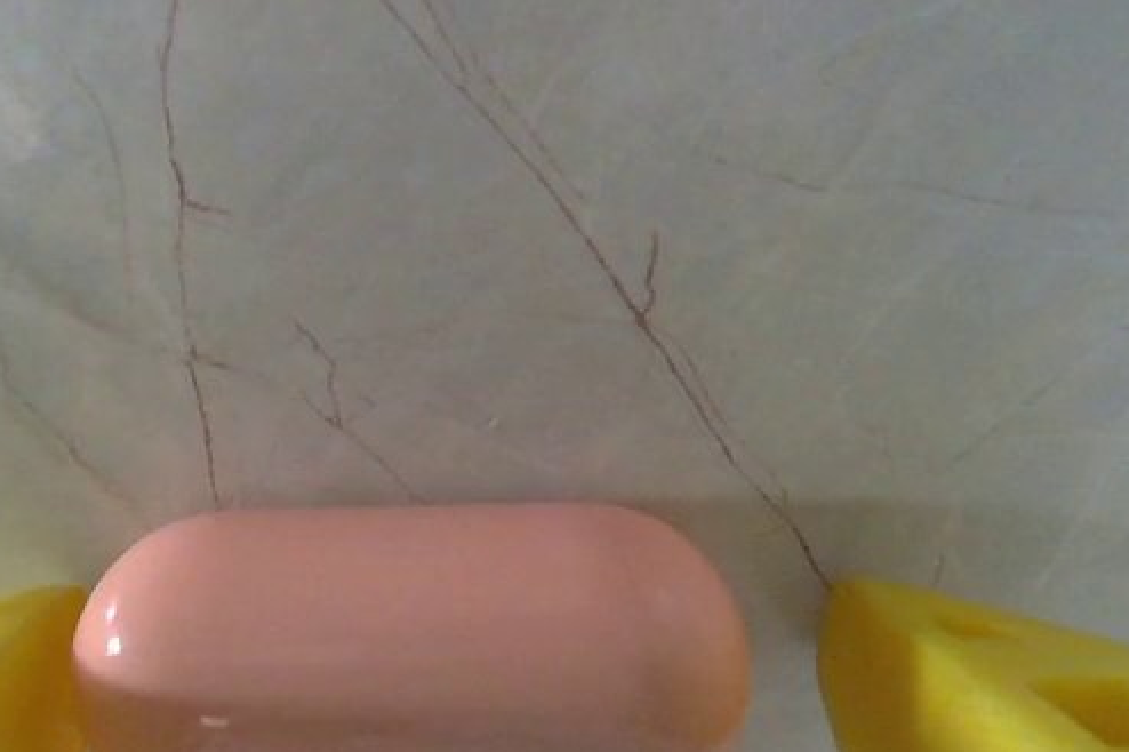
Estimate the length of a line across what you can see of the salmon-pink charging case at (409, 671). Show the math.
Actual size ~ 5.8 cm
Opposite edges: (76, 671), (748, 671)
Size in pixels = 748 - 76 = 672 px
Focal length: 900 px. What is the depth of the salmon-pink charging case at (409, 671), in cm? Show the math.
Depth = focal length * actual size / size in pixels = 900 * 5.8 / 672 = 7.8 cm
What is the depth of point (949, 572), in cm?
9.0
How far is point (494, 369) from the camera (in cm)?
8.0
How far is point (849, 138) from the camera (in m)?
0.070
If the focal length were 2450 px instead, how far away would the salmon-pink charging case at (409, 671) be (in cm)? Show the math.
Depth = focal length * actual size / size in pixels = 2450 * 5.8 / 672 = 21.1 cm
